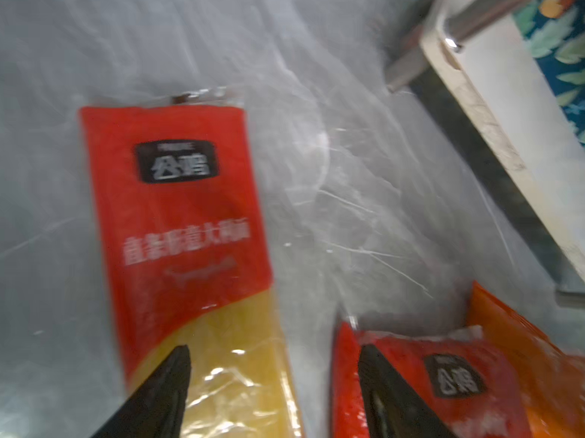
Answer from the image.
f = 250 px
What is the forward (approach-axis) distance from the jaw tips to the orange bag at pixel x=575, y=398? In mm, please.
Around 73 mm
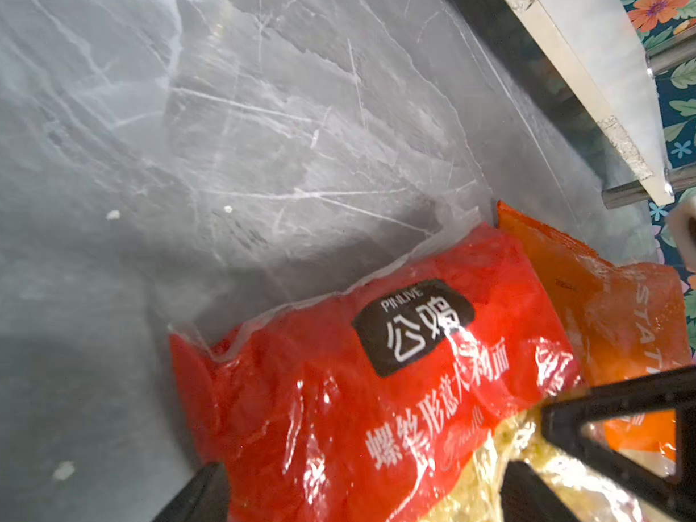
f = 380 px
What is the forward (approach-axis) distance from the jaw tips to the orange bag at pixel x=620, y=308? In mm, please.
Around 164 mm
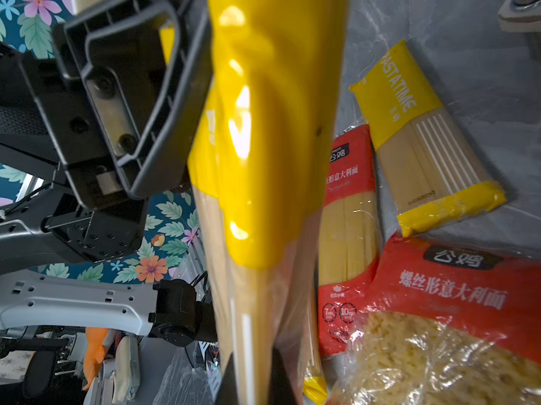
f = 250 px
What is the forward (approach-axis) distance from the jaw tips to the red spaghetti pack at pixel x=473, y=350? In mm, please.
Around 57 mm
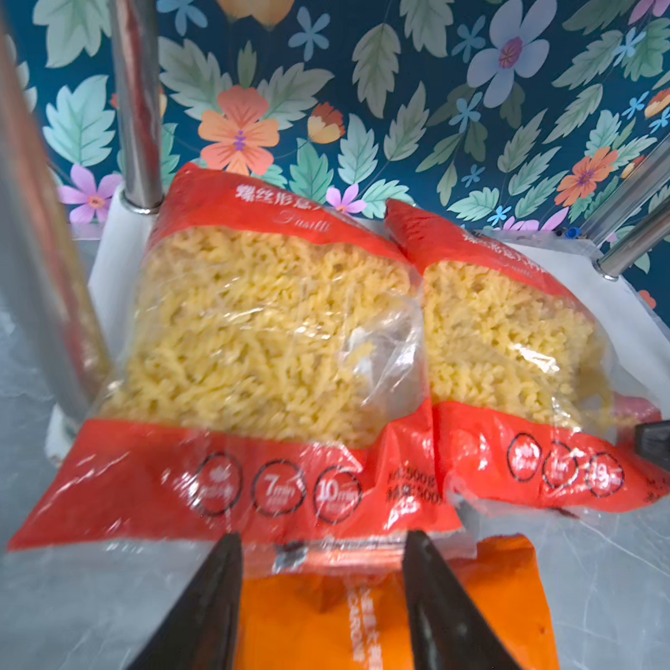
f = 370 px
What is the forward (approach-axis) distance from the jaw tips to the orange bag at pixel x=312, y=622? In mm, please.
Around 40 mm
